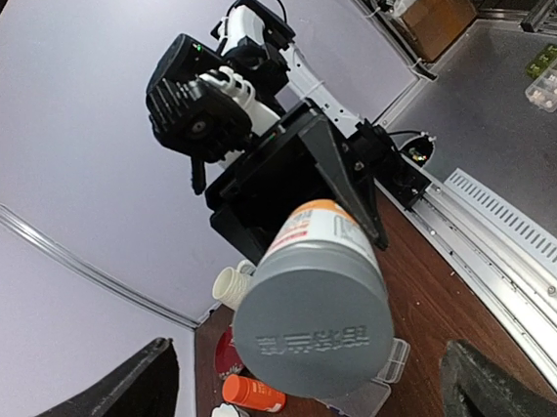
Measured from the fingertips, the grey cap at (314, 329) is 12 millimeters away.
